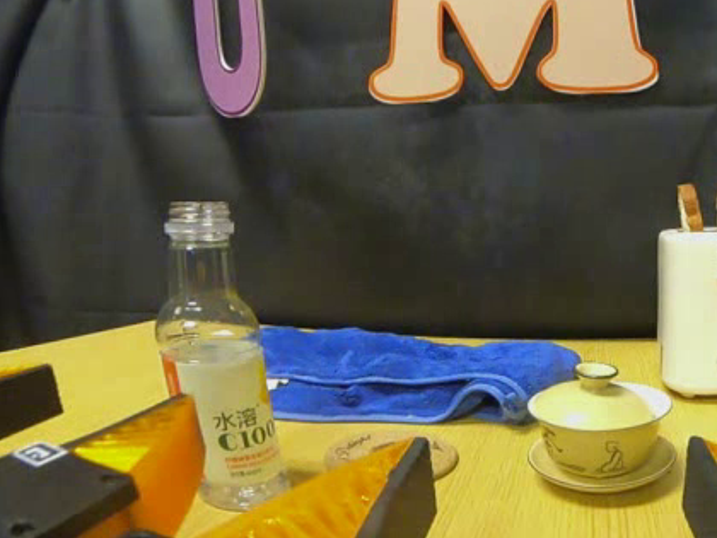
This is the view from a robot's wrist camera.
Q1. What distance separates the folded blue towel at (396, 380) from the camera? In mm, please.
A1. 481 mm.

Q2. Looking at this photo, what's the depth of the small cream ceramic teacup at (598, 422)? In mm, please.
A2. 275 mm.

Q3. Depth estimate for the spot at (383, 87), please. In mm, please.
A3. 678 mm.

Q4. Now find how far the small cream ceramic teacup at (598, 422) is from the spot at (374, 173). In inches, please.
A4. 20.5 in.

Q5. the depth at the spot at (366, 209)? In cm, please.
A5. 74.1 cm.

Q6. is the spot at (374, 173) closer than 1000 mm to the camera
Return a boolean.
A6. True

